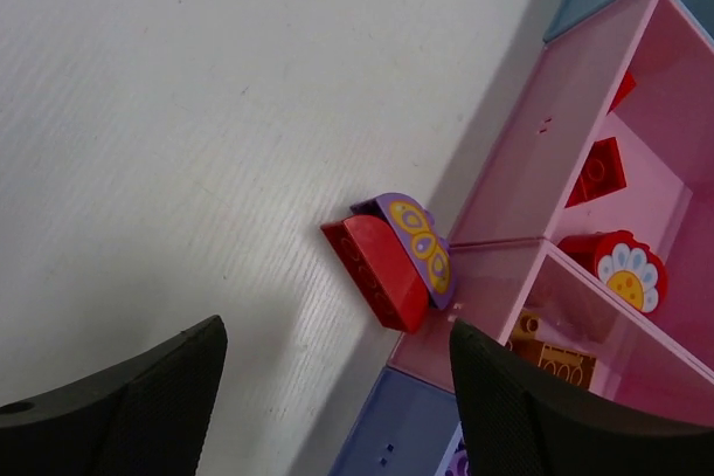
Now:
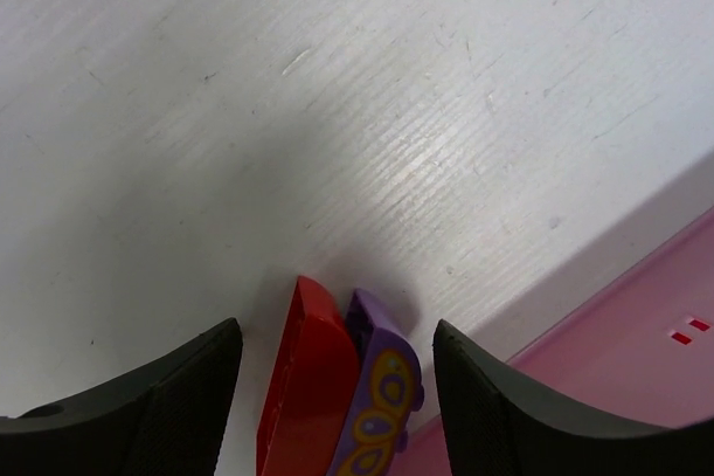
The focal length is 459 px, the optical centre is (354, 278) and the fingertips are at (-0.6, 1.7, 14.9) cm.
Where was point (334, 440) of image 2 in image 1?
[414, 269]
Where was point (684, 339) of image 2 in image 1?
[546, 132]
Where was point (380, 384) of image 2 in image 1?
[403, 222]
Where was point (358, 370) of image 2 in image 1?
[389, 226]
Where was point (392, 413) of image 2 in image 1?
[423, 231]
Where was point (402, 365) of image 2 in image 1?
[405, 205]
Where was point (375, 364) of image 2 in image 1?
[392, 215]
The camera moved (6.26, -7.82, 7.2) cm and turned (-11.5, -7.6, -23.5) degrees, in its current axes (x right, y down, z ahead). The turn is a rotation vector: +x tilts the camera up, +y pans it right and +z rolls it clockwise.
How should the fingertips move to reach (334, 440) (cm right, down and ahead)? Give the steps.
In image 1: (414, 269)
Lens distortion: small
Without the rotation = (414, 269) rotated by (11.5, 7.6, 23.5) degrees = (495, 215)
Parallax in y = 215 - 440 = -225 px
Pixels from centre = 215 - 278 = -63 px
Depth = (focal length * move down - pixels from centre * move ahead) / parallax = (459 * (-7.82) - (-63) * 7.2) / (-225) = (-3589.38 - (-453.6)) / (-225) = -3135.78 / (-225) = 13.9 cm
Right of the camera = (x - centre x) * depth / focal length = (334 - 354) * 13.9 / 459 = -0.6 cm
Down from the camera = (y - centre y) * depth / focal length = (440 - 278) * 13.9 / 459 = 4.9 cm
From the fingertips = (right, down, depth) - fingertips = (-0.6, 4.9, 13.9) - (-0.6, 1.7, 14.9) = (0.0, 3.2, -1.0) cm
Would closing now pinch that exact spot? maybe
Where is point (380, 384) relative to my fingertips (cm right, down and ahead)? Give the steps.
In image 1: (403, 222)
Lens distortion: small
Without the rotation = (403, 222) rotated by (11.5, 7.6, 23.5) degrees = (507, 164)
Parallax in y = 164 - 384 = -220 px
Pixels from centre = 164 - 278 = -114 px
Depth = (focal length * move down - pixels from centre * move ahead) / parallax = (459 * (-7.82) - (-114) * 7.2) / (-220) = (-3589.38 - (-820.8)) / (-220) = -2768.58 / (-220) = 12.6 cm
Right of the camera = (x - centre x) * depth / focal length = (380 - 354) * 12.6 / 459 = 0.7 cm
Down from the camera = (y - centre y) * depth / focal length = (384 - 278) * 12.6 / 459 = 2.9 cm
From the fingertips = (right, down, depth) - fingertips = (0.7, 2.9, 12.6) - (-0.6, 1.7, 14.9) = (1.3, 1.2, -2.3) cm
Would closing now pinch that exact spot? maybe
